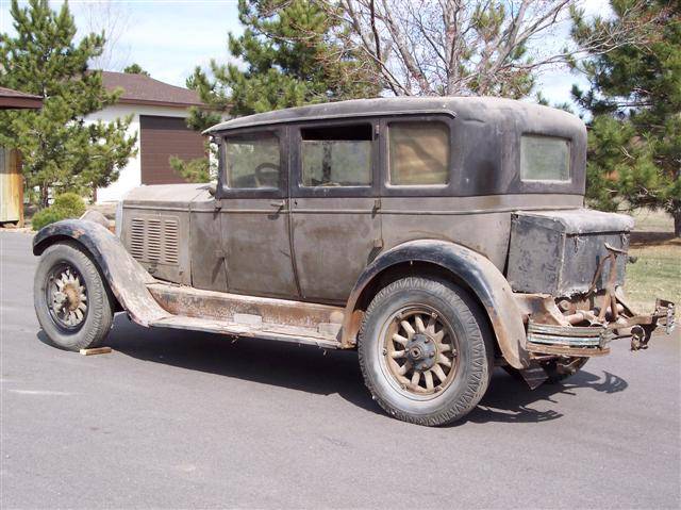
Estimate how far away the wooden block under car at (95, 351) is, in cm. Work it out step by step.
Edges: (79, 353), (112, 349)
Physical size ≈ 28.6 cm
Size in the image = √((112 - 79)² + (353 - 349)²) = 33 px
Focal length ≈ 740 px
Depth = focal length · physical size / size in the image = 740 · 28.6 / 33 = 641.3 cm
